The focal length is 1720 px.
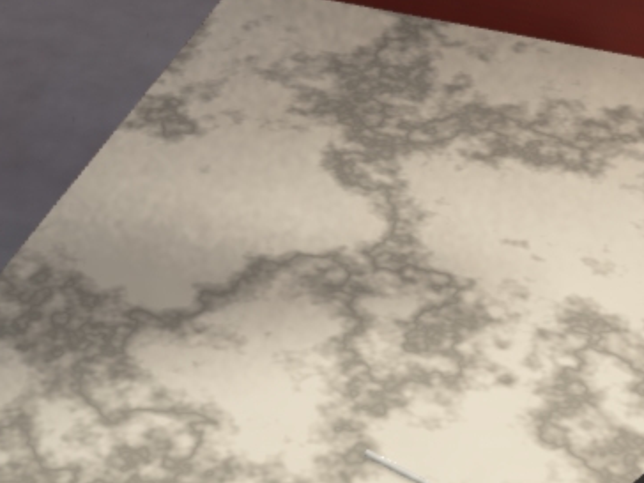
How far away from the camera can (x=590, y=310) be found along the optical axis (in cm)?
97.0

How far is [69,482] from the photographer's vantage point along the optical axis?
846 mm

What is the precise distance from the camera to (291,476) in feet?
2.805

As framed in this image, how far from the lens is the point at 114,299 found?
3.158 feet
